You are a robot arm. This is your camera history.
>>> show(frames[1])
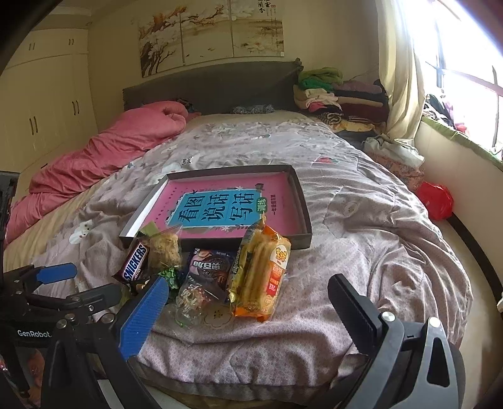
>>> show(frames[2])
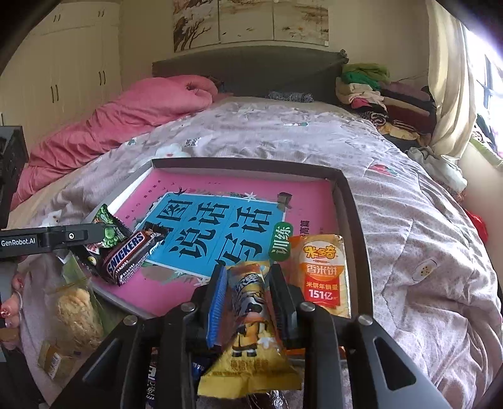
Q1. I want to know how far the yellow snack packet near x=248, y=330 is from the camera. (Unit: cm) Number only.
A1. 7.7

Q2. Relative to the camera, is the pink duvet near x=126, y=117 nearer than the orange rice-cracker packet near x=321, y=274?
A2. no

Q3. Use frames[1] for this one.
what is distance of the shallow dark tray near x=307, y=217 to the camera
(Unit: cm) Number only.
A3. 26.8

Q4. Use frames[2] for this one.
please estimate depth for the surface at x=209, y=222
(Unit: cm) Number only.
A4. 20.7

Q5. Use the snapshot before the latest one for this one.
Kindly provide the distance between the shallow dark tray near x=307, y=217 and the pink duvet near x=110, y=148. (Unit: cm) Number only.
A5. 82.5

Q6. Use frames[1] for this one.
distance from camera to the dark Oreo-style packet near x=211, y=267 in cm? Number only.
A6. 23.0

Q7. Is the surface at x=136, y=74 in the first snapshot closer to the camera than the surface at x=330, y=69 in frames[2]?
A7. no

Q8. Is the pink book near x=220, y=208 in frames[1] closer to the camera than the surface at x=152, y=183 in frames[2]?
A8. no

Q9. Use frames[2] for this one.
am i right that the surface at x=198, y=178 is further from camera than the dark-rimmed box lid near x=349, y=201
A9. yes

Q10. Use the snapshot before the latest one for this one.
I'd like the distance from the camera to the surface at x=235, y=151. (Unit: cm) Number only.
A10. 63.5

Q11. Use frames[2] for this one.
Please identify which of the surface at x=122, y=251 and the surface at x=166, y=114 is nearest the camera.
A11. surface at x=122, y=251

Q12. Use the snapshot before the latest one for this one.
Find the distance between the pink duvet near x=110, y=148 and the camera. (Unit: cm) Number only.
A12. 62.8

